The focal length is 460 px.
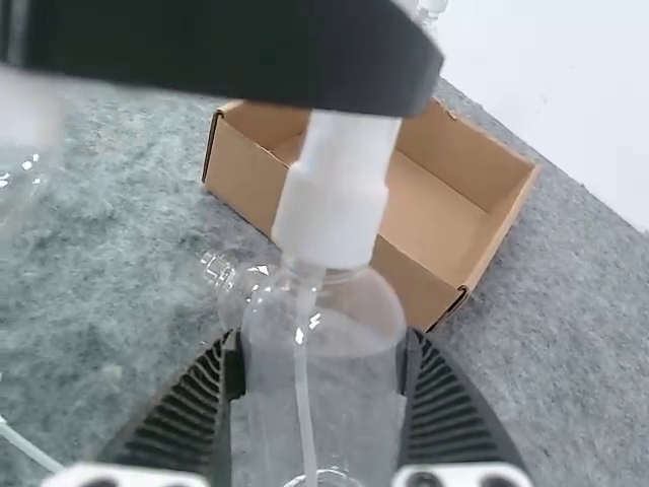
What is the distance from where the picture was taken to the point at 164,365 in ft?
0.616

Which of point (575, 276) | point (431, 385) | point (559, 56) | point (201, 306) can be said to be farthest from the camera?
point (559, 56)

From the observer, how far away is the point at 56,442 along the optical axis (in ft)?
0.553

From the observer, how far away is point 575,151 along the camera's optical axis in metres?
0.423

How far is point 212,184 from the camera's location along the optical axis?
0.251 metres

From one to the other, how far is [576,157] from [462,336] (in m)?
0.279

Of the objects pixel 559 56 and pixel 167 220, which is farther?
pixel 559 56

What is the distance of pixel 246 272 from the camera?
22.9cm

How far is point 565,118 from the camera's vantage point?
0.420 meters

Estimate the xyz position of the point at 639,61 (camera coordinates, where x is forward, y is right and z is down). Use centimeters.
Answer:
(37.2, 25.9, -14.7)

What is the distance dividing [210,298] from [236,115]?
96mm

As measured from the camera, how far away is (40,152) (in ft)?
0.827

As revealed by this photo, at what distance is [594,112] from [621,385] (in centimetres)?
25.7

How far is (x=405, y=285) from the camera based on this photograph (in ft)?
0.705

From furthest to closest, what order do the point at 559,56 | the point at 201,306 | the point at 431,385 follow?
the point at 559,56 → the point at 201,306 → the point at 431,385

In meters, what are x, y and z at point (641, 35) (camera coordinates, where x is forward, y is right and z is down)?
(0.364, 0.256, -0.165)

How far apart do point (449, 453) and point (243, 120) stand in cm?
20.4

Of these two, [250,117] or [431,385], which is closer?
[431,385]

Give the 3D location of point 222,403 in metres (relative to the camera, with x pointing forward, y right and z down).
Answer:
(0.102, -0.022, 0.036)

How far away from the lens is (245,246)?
237 mm

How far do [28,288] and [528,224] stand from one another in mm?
297

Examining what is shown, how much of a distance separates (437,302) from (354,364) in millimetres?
102
